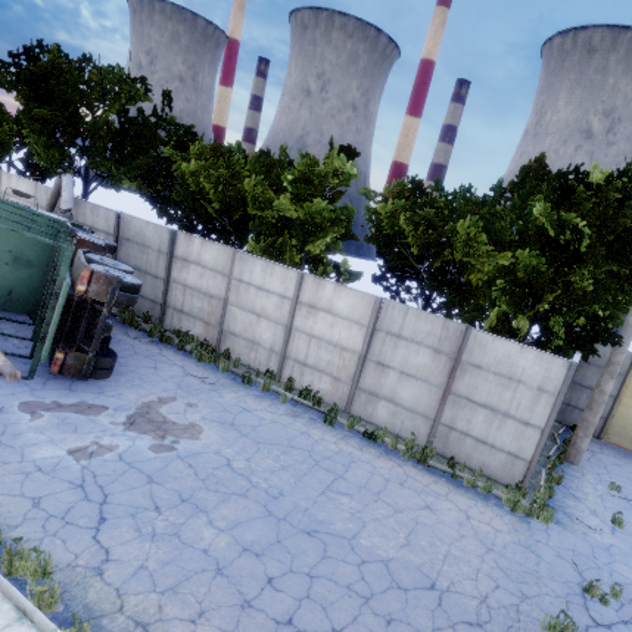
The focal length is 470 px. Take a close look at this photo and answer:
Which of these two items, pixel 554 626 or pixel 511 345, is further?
pixel 511 345

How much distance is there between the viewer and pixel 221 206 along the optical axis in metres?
18.8

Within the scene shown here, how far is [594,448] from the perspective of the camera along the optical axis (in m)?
16.7

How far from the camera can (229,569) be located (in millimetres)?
7007

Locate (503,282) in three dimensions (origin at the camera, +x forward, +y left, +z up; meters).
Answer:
(14.32, -5.81, 1.00)

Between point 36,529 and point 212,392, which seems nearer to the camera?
point 36,529

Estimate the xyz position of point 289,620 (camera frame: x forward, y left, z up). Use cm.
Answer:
(625, 37, -431)

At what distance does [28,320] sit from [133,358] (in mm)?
3840

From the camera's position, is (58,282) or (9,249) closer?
(58,282)

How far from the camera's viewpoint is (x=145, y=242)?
61.3 ft

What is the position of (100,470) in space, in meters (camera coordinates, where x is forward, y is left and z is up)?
(8.86, 3.97, -2.92)

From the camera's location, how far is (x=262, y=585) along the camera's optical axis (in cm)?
681

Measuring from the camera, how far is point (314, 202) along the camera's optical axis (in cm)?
1675

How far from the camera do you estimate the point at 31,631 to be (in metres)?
5.45

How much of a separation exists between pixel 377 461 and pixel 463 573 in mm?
3956

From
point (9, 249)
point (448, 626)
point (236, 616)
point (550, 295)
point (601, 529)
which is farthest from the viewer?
point (9, 249)

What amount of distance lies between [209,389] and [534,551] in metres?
9.41

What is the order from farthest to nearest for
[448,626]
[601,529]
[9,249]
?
[9,249]
[601,529]
[448,626]

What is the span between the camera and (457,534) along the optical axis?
9.21m

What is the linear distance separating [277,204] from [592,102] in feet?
259

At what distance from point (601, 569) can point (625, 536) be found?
239cm

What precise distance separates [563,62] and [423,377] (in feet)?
285

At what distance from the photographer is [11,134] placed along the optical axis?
3514 centimetres
